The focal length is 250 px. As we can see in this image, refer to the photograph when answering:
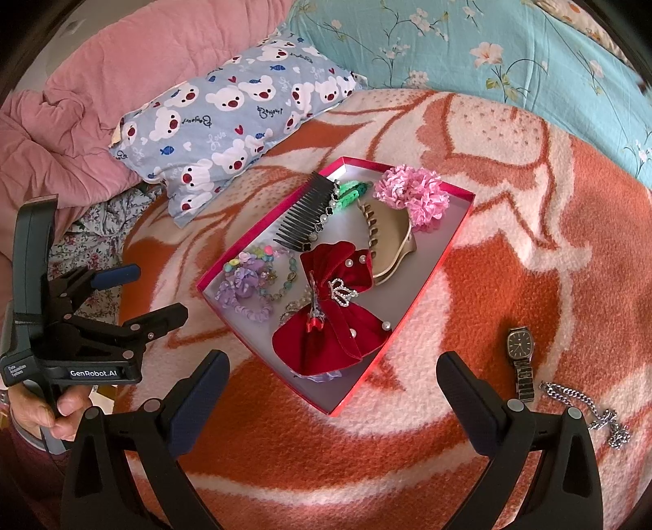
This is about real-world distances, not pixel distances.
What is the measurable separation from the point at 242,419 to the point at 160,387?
9.5 cm

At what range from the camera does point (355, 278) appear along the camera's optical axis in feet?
0.71

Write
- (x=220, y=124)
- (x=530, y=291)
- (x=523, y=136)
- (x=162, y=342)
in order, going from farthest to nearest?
(x=220, y=124) → (x=523, y=136) → (x=162, y=342) → (x=530, y=291)

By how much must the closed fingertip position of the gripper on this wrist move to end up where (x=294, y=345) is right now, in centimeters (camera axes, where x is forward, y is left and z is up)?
(5.0, 2.8, -1.3)

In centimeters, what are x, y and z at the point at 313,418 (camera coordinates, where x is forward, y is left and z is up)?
(18.7, 1.5, -11.7)

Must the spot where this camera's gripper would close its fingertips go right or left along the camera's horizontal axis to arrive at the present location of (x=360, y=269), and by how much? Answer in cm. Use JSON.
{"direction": "right", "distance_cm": 2.4}

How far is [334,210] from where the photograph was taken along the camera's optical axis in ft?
1.03

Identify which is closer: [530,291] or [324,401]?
[324,401]

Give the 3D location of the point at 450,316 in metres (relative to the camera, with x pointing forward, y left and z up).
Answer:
(0.216, -0.112, -0.035)

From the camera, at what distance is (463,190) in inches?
10.31

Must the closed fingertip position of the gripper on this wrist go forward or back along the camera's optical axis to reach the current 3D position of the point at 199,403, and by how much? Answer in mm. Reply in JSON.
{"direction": "back", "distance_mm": 55}

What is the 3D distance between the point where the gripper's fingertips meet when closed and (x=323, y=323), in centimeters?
5.0

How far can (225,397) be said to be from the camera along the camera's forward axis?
207 millimetres

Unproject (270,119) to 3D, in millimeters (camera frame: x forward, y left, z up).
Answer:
(422, 121, 321)

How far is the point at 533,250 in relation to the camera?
23.7cm

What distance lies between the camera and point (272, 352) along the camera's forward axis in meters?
0.22

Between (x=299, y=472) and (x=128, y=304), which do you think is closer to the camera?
(x=299, y=472)

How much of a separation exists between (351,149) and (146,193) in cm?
57.4

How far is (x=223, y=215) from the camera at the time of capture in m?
0.39

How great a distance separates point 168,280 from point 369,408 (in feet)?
1.12

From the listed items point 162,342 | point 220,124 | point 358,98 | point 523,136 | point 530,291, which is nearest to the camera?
point 530,291

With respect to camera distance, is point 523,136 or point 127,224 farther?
point 127,224

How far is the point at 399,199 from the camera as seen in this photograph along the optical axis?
11.21 inches

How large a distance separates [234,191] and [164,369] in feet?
1.11

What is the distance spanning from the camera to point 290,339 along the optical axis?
0.18 metres

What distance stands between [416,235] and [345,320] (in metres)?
0.15

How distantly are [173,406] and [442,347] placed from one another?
20.7cm
